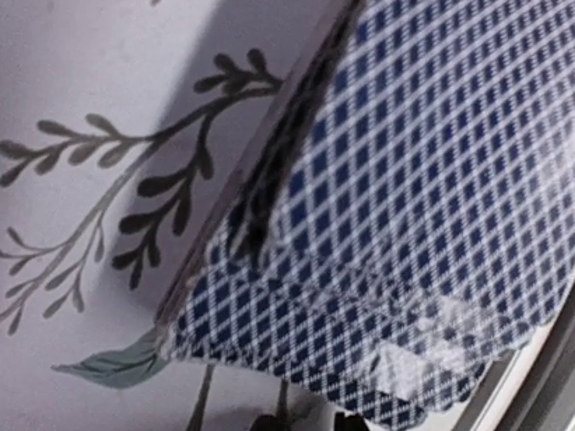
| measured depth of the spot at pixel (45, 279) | 8.3 cm |
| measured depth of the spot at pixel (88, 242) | 8.3 cm |
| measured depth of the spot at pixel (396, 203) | 6.5 cm |
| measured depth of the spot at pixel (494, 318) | 7.5 cm |
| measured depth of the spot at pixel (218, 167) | 8.6 cm |
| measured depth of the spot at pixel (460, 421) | 11.3 cm |
